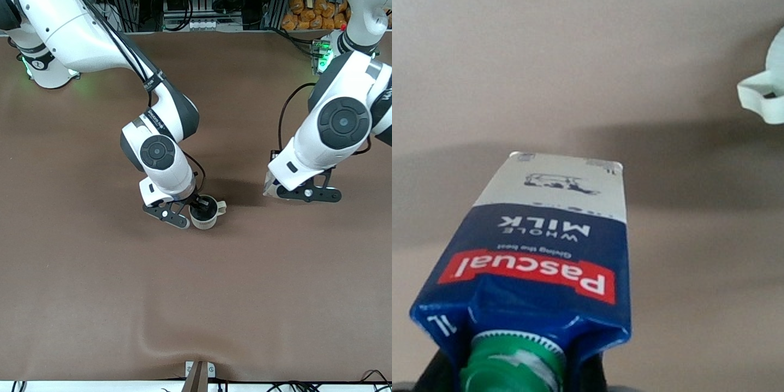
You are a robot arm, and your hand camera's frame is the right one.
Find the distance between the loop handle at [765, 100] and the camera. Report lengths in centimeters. 32.8 centimeters
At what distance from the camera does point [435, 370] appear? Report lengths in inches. 5.1 inches
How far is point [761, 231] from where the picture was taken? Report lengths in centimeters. 45.3 centimeters
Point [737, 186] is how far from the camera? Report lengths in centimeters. 43.4 centimeters
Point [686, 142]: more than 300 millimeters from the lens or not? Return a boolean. true
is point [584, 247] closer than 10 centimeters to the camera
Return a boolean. false
